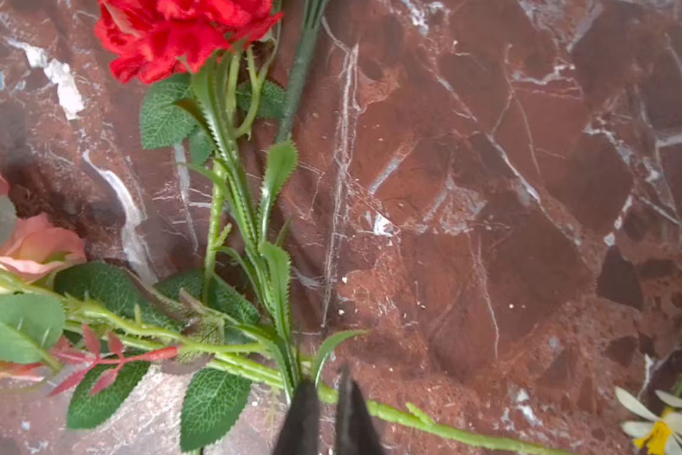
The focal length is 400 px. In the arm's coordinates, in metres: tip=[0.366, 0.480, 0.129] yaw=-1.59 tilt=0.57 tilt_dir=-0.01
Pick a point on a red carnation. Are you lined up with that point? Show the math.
Red carnation: at (180, 15)
Spot straight below the gripper: (326, 297)
Offset right in the picture ≈ -0.050 m
Offset up in the picture ≈ 0.102 m
Picture right, in the arm's axes = (cos(yaw), sin(yaw)) = (cos(-1.59), sin(-1.59)) = (-0.019, -1.000)
Picture up, in the arm's axes = (-sin(yaw), cos(yaw)) = (1.000, -0.019)
Move = offset right · picture right + offset up · picture up = -0.050 · (-0.019, -1.000) + 0.102 · (1.000, -0.019) = (0.103, 0.048) m
New position = tip + move = (0.366, 0.480) + (0.103, 0.048) = (0.469, 0.528) m
Length of the move = √(0.103² + 0.048²) = 0.114 m
Lined up (within 0.02 m)? 0.114 ≥ 0.02, so no
